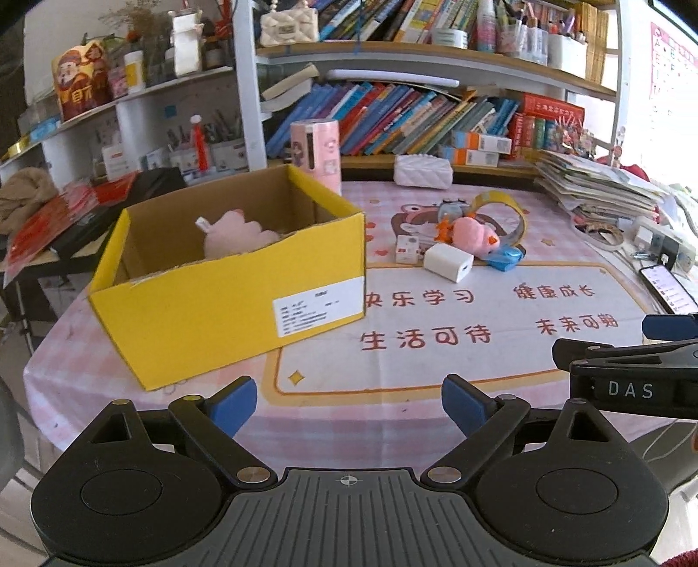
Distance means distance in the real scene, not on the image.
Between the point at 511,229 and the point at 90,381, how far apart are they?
64.9 centimetres

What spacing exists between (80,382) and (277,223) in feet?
1.110

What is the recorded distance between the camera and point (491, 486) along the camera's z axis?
0.053m

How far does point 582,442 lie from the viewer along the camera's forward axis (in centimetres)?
6.0

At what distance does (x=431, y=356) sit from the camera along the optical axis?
0.963ft

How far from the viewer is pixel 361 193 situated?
63.3cm

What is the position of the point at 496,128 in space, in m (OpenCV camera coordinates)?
(0.368, -0.439, 0.686)

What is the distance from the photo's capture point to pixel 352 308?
1.057ft

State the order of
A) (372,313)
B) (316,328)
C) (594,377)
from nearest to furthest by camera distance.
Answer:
(594,377)
(316,328)
(372,313)

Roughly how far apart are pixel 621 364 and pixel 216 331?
0.281m

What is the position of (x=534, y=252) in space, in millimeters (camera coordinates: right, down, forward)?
(285, -76, 446)

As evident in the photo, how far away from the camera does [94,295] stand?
0.615ft

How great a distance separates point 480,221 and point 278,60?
618 millimetres

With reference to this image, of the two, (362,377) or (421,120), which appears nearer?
(362,377)

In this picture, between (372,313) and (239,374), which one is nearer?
(239,374)

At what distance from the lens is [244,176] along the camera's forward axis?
1.290ft

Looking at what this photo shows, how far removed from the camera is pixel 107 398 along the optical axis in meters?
0.249

